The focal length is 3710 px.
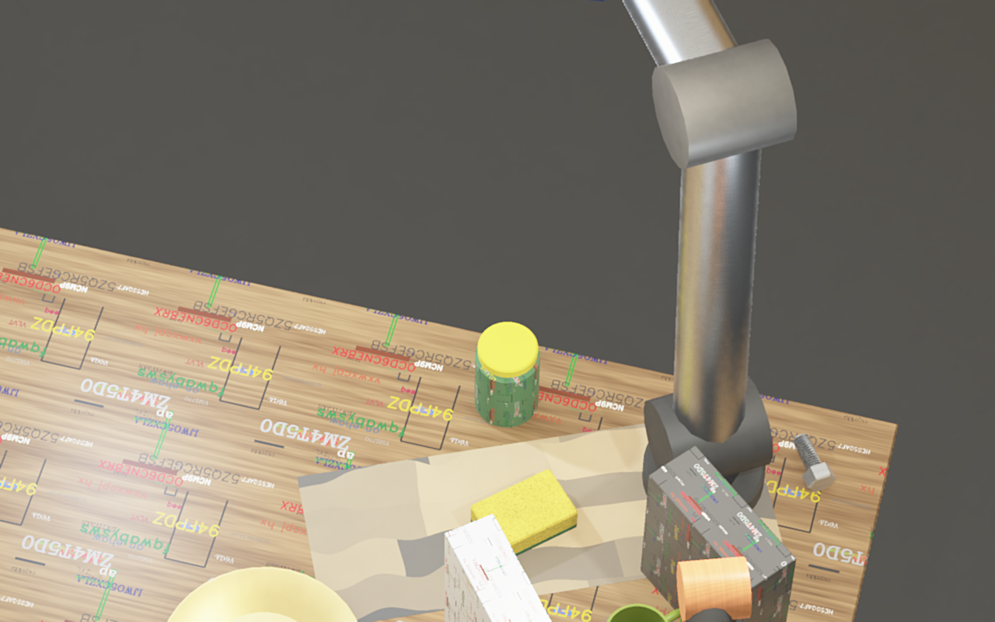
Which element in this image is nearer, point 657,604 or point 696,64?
point 696,64

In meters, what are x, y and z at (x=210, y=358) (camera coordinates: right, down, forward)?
(-0.339, 0.056, 4.373)

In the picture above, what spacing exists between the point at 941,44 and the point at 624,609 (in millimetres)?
1692

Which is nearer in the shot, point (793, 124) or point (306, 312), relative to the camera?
point (793, 124)

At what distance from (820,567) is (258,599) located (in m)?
0.640

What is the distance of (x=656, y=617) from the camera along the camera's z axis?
411.6cm

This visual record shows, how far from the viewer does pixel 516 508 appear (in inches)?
166.35

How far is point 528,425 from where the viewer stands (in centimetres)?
432.7

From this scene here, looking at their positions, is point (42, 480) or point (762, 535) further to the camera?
point (42, 480)

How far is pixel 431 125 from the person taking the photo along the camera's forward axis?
545.0cm

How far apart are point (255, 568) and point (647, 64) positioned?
1561 millimetres

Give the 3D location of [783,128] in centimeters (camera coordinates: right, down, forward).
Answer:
(28.8, -18.4, 373.9)

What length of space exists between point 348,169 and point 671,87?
1.733 m

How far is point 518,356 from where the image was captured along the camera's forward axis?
166.71 inches

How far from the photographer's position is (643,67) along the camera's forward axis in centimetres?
551.4

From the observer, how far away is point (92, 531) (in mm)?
4241

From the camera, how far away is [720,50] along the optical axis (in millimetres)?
3757
